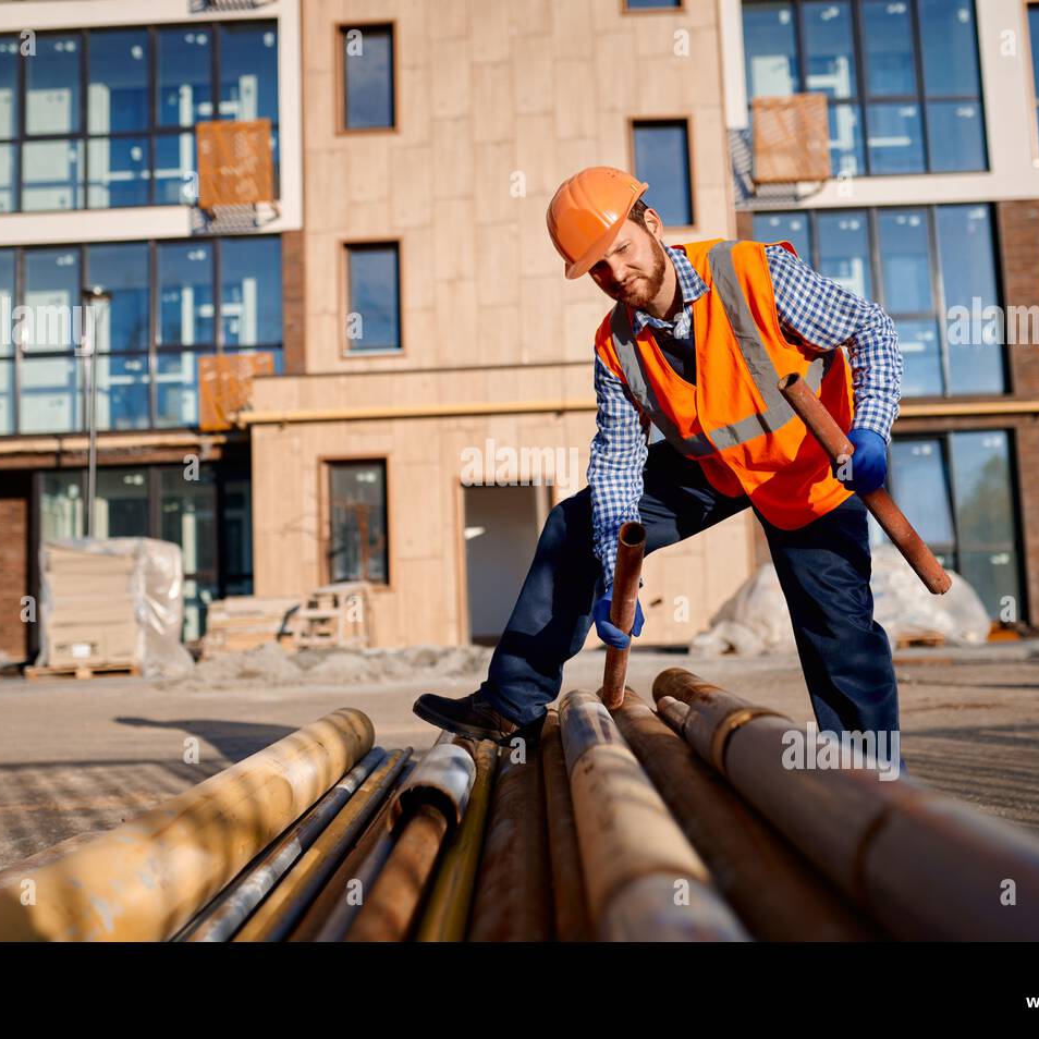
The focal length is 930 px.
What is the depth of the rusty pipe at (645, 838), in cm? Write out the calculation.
Opposite edges: (571, 691), (728, 942)
Real size ≈ 39.9 cm
Size in the image = √((728 - 571)² + (942 - 691)²) = 296 px
Depth = focal length · real size / size in the image = 930 · 39.9 / 296 = 125.4 cm
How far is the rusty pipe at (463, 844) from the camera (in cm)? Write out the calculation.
Opposite edges: (489, 745), (440, 941)
Real size ≈ 38.5 cm
Size in the image = √((489 - 440)² + (941 - 745)²) = 202 px
Depth = focal length · real size / size in the image = 930 · 38.5 / 202 = 177.3 cm
